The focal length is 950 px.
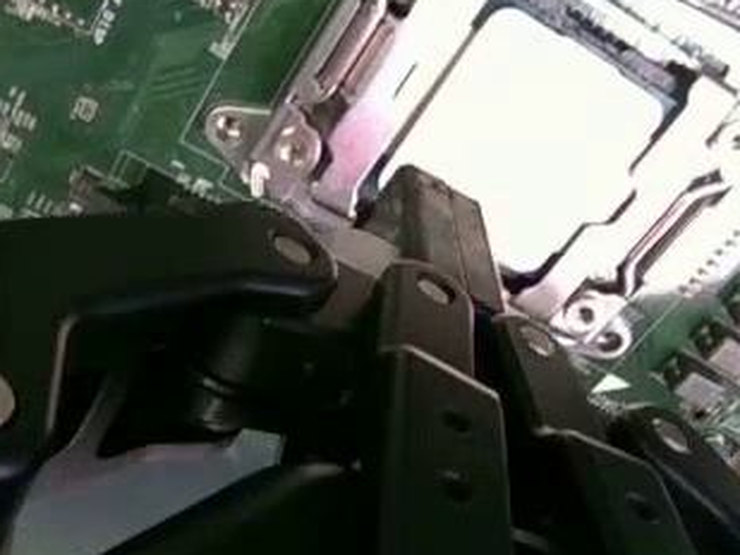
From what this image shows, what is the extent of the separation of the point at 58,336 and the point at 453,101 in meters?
0.107

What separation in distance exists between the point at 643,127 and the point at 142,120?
96 millimetres

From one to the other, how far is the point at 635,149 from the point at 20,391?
0.135m

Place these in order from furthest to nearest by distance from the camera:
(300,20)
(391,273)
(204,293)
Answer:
1. (300,20)
2. (391,273)
3. (204,293)

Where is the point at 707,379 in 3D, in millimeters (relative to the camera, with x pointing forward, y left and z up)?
(210, -75, -22)

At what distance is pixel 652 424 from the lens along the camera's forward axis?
0.124 m

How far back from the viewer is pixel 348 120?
7.02 inches

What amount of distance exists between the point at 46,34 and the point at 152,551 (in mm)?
130

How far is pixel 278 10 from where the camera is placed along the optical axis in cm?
17.4

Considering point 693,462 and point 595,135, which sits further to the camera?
point 595,135

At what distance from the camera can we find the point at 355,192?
18.6 cm

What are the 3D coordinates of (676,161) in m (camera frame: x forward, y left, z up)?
(0.183, -0.059, 0.022)

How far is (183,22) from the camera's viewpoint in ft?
0.575

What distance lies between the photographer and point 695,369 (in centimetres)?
21.0

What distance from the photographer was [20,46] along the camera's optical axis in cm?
17.8

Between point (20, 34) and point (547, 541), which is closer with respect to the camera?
point (547, 541)

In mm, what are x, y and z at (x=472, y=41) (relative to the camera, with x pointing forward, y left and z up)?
(169, -18, 42)

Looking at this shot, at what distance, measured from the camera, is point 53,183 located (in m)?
0.193

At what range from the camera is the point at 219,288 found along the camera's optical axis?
0.338 ft

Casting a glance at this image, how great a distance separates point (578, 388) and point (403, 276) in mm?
27

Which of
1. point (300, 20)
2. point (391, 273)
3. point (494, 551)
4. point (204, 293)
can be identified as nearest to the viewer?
point (494, 551)

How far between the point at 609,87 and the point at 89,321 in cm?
11.6

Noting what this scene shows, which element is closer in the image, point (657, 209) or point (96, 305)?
point (96, 305)
